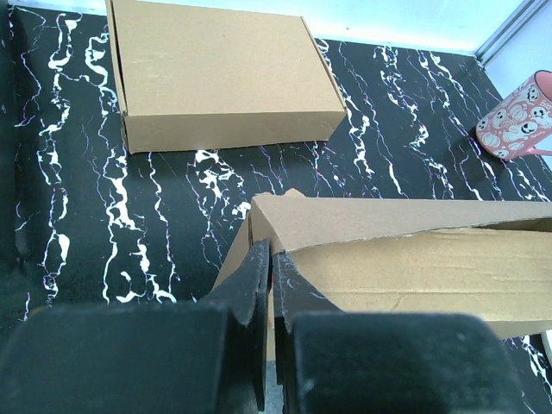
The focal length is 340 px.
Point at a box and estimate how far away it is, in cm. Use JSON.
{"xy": [210, 78], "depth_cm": 37.9}
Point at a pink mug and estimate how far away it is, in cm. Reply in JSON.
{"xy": [518, 124], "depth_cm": 50.7}
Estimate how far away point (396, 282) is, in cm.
19.0
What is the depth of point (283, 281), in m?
0.099
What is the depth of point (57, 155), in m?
0.350
